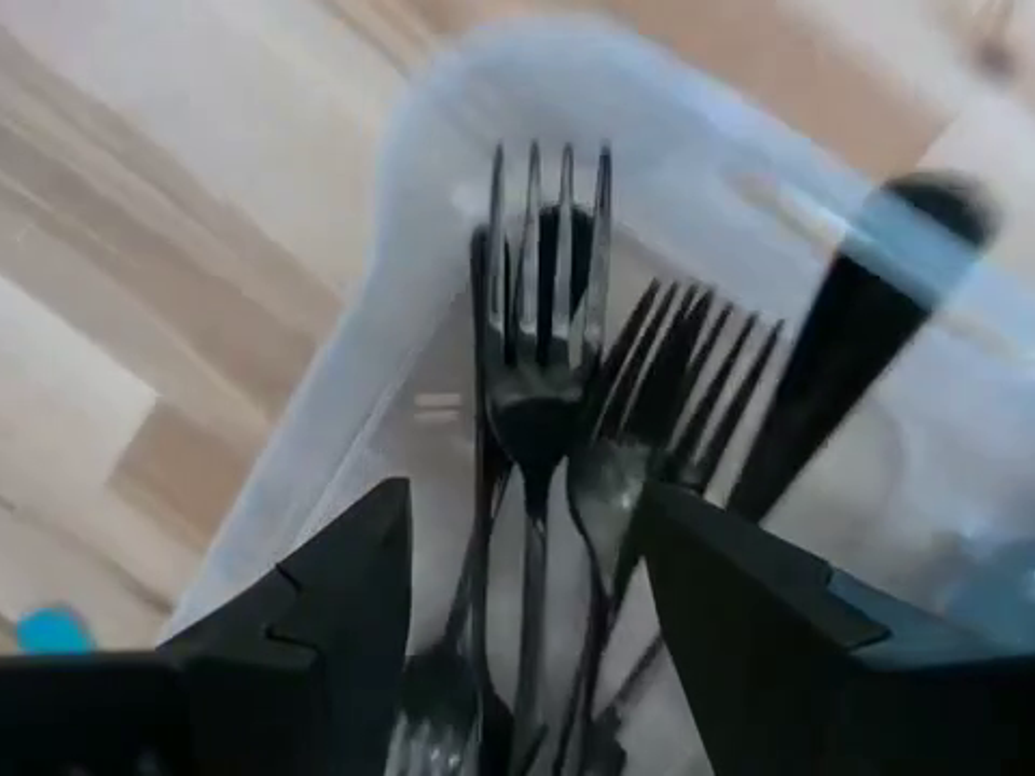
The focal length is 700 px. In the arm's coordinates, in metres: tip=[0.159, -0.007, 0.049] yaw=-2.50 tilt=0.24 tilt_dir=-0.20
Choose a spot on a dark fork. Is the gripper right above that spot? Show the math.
Dark fork: at (544, 341)
Going straight down, the gripper lands at: (562, 427)
Offset right in the picture ≈ -0.004 m
Offset up in the picture ≈ 0.019 m
Picture right, in the arm's axes = (cos(yaw), sin(yaw)) = (cos(-2.50), sin(-2.50)) = (-0.801, -0.598)
Picture up, in the arm's axes = (-sin(yaw), cos(yaw)) = (0.598, -0.801)
Move = offset right · picture right + offset up · picture up = -0.004 · (-0.801, -0.598) + 0.019 · (0.598, -0.801) = (0.015, -0.013) m
Target = tip + move = (0.159, -0.007) + (0.015, -0.013) = (0.174, -0.020) m
Distance to move = √(0.015² + (-0.013)²) = 0.01985 m
Lined up (within 0.02 m)? 0.01985 < 0.02, so yes
